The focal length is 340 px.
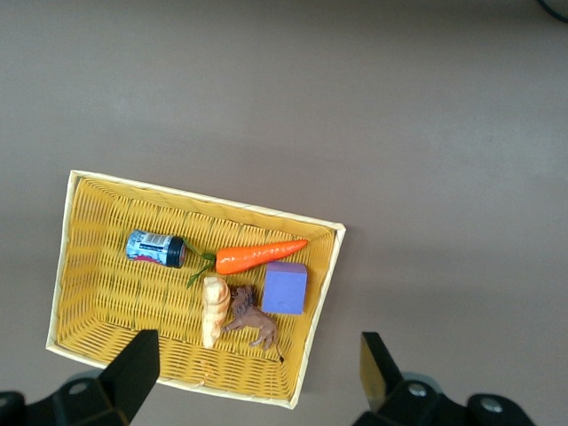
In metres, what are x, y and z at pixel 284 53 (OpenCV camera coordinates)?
(-0.003, -0.242, 0.514)

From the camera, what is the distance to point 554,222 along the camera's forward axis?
545mm

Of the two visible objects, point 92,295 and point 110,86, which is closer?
point 110,86

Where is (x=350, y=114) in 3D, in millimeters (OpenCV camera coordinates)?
(98, -152, 525)

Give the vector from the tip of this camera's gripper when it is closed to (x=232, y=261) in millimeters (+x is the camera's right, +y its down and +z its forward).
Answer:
(-70, 10, 348)

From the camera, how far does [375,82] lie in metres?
0.519

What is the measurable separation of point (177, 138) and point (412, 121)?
0.364m

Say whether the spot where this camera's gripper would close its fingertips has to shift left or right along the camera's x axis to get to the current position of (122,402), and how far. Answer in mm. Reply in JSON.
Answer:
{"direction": "left", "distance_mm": 45}

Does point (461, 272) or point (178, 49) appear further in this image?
point (461, 272)

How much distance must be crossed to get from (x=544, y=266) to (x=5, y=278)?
883 millimetres

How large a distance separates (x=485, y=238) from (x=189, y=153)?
490mm

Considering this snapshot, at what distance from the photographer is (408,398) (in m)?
0.100

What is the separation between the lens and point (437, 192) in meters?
0.539

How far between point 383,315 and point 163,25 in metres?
0.569

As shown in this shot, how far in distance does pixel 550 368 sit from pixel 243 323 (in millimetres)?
522

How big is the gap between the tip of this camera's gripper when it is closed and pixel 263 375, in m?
0.425

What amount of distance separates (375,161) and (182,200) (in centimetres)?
29.7

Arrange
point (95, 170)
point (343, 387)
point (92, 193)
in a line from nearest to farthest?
point (92, 193) < point (95, 170) < point (343, 387)

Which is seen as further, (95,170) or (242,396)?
(95,170)

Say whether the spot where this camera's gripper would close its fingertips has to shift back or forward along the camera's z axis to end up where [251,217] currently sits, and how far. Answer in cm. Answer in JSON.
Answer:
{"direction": "forward", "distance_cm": 34.1}

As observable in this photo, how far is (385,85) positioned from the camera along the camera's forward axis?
51.9 centimetres

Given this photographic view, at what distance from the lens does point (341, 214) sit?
54.4 cm

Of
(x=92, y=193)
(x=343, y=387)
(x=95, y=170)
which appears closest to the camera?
(x=92, y=193)

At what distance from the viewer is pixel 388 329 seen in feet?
1.859

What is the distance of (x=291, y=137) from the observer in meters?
0.530

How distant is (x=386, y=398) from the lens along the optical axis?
0.104 metres

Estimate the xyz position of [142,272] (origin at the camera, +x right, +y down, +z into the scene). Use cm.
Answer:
(-23.3, 9.5, 55.3)
